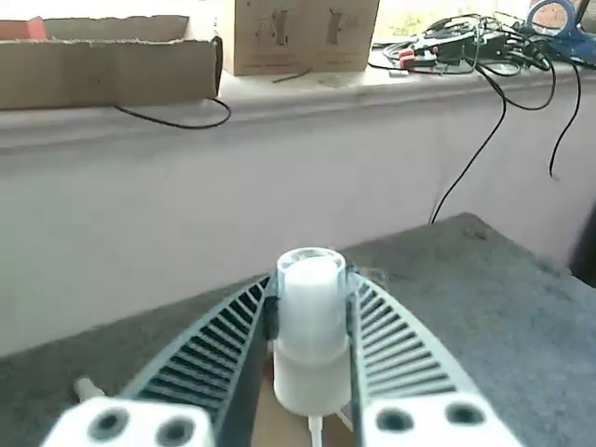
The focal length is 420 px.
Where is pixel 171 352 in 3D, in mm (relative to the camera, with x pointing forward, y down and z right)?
(97, 30, -29)

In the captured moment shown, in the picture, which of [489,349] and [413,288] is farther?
[413,288]

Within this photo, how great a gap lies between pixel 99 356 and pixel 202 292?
142 millimetres

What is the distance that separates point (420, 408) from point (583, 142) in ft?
3.394

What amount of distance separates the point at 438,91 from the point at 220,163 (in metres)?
0.336

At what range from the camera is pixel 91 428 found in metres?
0.074

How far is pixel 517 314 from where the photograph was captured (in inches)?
23.28

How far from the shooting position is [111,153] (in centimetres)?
42.5

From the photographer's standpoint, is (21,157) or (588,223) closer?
(21,157)

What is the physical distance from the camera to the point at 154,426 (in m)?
0.073

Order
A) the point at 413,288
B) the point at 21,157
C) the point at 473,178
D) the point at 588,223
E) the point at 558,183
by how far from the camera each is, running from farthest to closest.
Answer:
the point at 588,223, the point at 558,183, the point at 473,178, the point at 413,288, the point at 21,157

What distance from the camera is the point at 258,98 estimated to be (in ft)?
1.555

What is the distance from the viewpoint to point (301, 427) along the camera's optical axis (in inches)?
16.52

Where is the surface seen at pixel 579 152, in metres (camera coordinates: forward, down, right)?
(0.912, -0.150, 0.611)

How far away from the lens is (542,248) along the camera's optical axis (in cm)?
101.9

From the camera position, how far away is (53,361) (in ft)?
1.583

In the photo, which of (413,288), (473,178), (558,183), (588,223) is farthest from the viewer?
(588,223)

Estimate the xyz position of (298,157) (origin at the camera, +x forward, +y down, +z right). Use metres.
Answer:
(0.546, -0.083, 0.001)

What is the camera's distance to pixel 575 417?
1.468 ft

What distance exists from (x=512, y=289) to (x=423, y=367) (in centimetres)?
63.4

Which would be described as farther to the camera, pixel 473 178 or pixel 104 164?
pixel 473 178

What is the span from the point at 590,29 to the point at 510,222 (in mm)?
404
